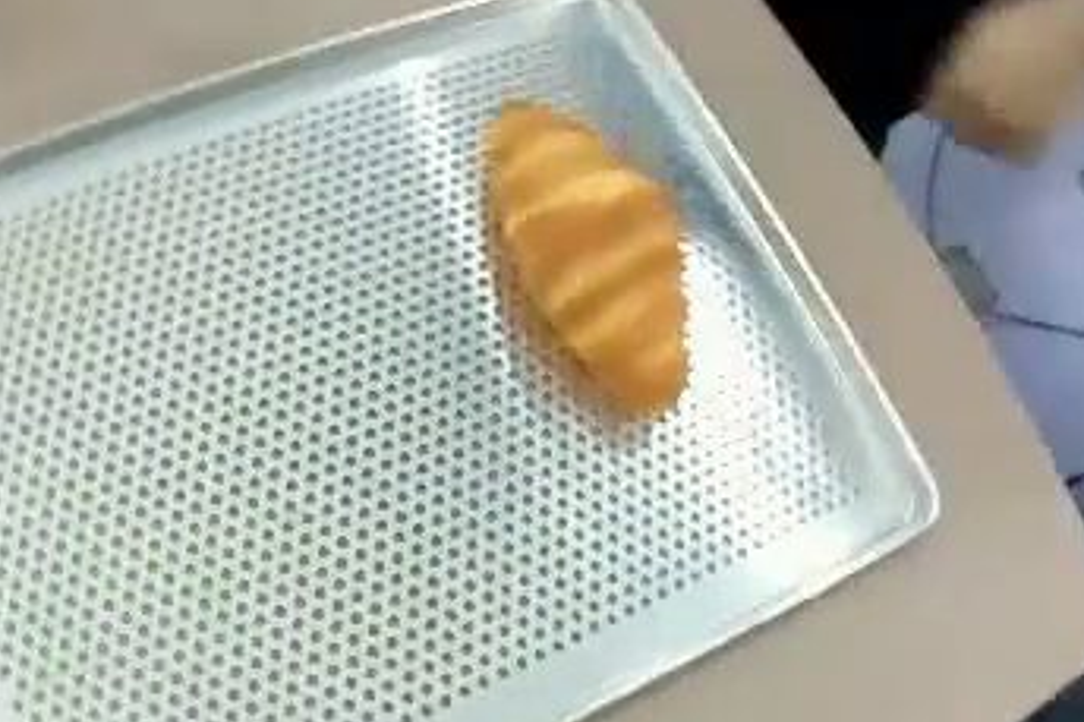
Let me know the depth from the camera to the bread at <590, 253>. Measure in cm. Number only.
42.7
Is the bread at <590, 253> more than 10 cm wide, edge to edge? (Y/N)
N.
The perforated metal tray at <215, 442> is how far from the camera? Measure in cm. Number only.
42.9
